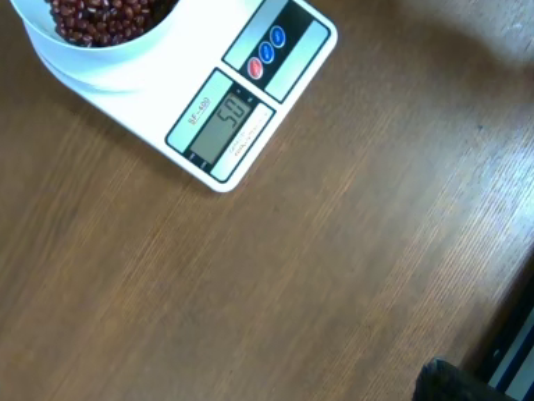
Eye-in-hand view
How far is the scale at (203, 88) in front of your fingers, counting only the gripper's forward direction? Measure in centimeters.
roughly 27.0 cm
